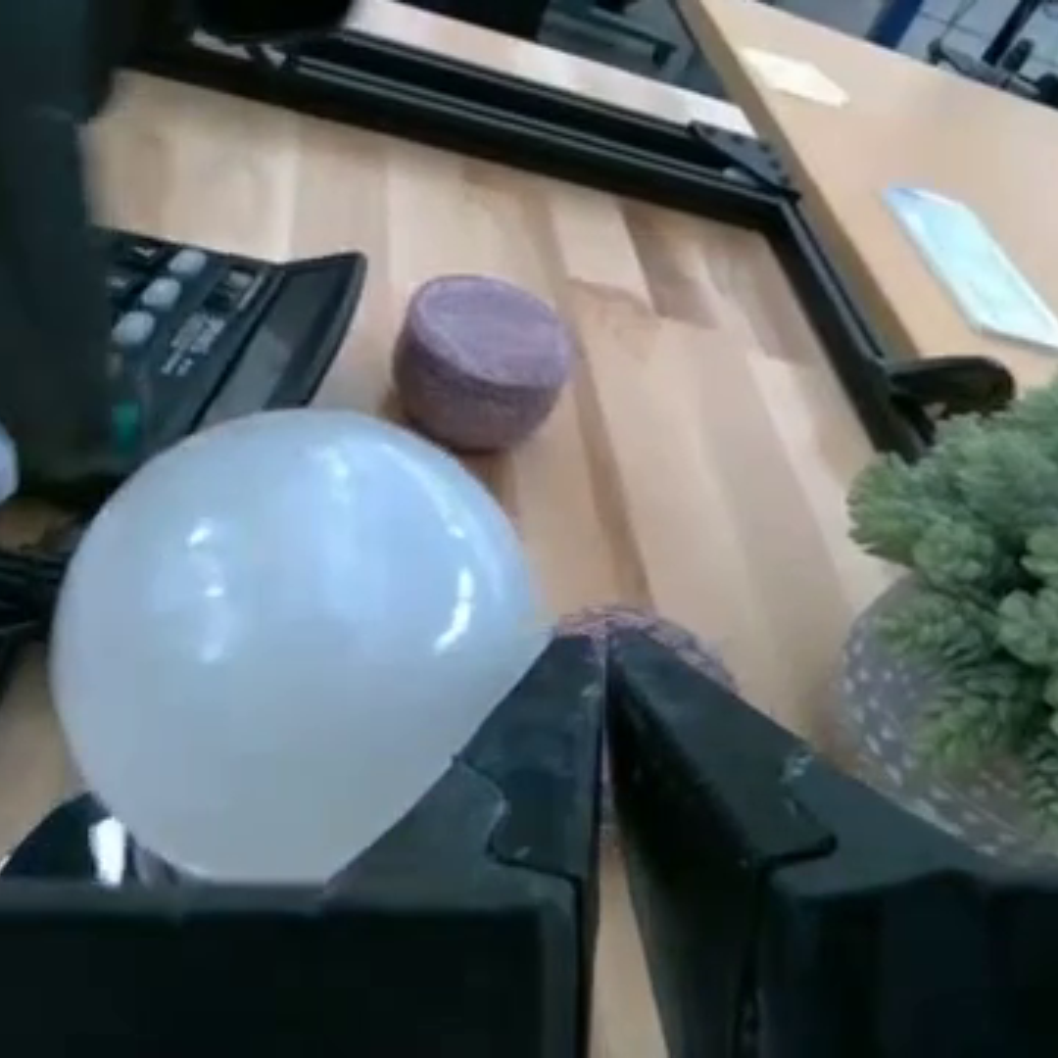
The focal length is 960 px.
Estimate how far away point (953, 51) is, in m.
3.295
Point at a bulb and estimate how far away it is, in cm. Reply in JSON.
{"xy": [298, 621], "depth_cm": 10.6}
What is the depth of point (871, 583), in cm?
37.4
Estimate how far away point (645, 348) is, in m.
0.435
